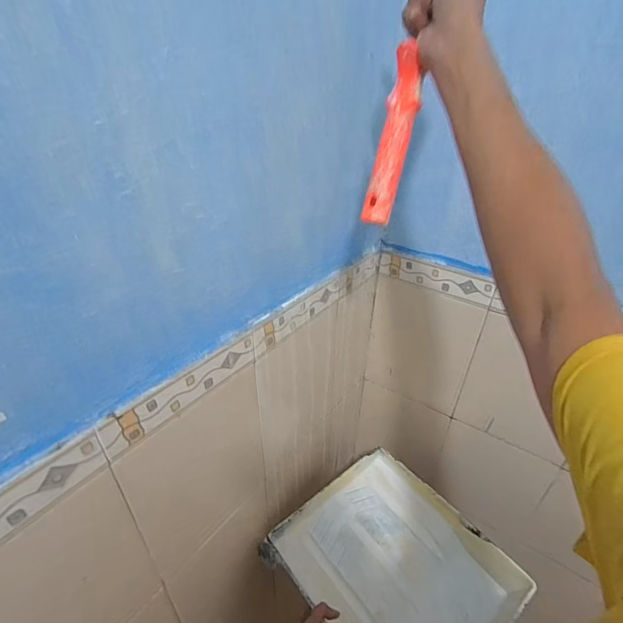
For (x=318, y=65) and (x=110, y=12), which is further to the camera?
(x=318, y=65)

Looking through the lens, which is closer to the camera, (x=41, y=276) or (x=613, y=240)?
(x=41, y=276)

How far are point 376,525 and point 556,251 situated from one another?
595mm

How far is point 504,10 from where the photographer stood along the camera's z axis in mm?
491

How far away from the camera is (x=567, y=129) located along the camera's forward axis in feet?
1.63

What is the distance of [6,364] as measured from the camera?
266 millimetres

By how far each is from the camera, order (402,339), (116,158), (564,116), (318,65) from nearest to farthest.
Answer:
(116,158)
(318,65)
(564,116)
(402,339)

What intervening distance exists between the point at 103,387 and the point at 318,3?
418 mm

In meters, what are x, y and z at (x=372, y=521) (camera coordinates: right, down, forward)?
(0.114, 0.391, 0.683)

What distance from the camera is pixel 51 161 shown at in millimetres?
257

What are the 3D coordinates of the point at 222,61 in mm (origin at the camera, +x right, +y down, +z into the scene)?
(-72, -202, 339)

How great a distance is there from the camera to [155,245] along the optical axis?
0.34m

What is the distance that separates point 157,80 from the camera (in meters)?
0.30

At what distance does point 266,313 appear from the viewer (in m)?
0.49

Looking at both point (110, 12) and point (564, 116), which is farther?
point (564, 116)

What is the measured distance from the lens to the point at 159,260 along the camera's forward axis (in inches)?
13.56

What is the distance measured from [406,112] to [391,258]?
0.32 metres

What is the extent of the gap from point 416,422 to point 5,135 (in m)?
0.79

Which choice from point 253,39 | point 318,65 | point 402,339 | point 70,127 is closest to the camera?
point 70,127

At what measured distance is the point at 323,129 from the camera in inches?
18.69

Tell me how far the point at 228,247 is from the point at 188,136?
10.7 centimetres

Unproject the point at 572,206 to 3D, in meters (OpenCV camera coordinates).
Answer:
(0.190, -0.075, 0.288)

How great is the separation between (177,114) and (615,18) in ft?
1.53
